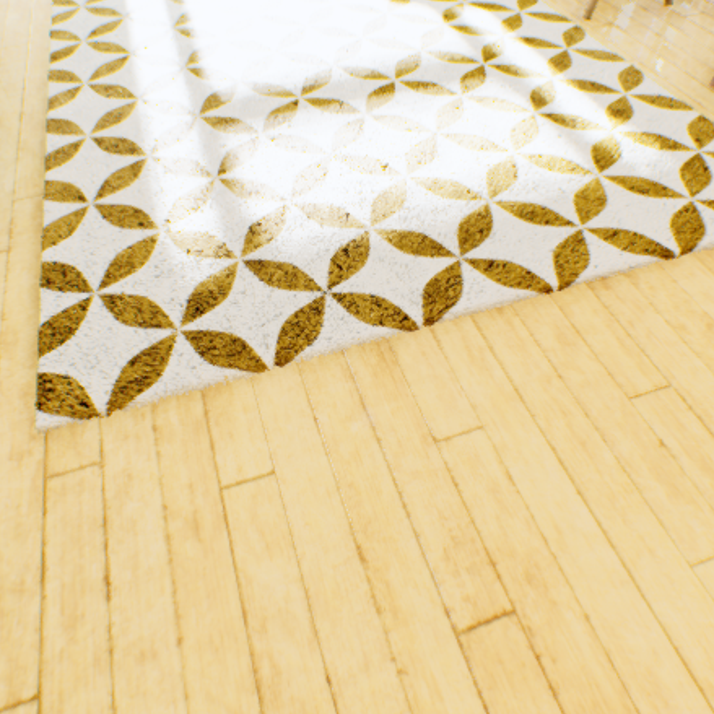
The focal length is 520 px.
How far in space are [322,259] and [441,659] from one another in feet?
4.69

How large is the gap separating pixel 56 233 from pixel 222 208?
722 millimetres

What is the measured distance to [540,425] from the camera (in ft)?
5.74

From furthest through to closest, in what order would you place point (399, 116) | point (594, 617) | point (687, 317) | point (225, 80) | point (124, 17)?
1. point (124, 17)
2. point (225, 80)
3. point (399, 116)
4. point (687, 317)
5. point (594, 617)

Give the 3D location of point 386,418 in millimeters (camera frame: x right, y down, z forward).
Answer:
(95, 200, 1755)

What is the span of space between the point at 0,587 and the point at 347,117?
2.48 m

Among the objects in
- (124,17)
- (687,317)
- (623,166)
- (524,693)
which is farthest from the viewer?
(124,17)

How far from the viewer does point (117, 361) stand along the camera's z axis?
72.0 inches

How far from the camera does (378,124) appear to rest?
269 cm

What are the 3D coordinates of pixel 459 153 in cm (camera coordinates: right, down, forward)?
(51, -102, 254)

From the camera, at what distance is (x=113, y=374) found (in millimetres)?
1788

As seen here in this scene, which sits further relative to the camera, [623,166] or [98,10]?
[98,10]

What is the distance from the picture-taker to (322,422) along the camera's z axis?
1745 mm

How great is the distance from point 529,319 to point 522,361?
0.20 m

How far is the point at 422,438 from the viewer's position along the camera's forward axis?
172cm

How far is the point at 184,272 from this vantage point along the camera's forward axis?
6.83 ft

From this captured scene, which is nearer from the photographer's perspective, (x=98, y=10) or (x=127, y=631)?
(x=127, y=631)

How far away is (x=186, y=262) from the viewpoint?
2104 millimetres

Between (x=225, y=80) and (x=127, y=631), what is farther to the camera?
(x=225, y=80)

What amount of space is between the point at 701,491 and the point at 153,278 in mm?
2028

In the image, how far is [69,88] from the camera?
9.44ft

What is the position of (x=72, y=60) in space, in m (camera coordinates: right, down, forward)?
(-1.77, -1.85, 3.06)

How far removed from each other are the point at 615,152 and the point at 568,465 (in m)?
1.75
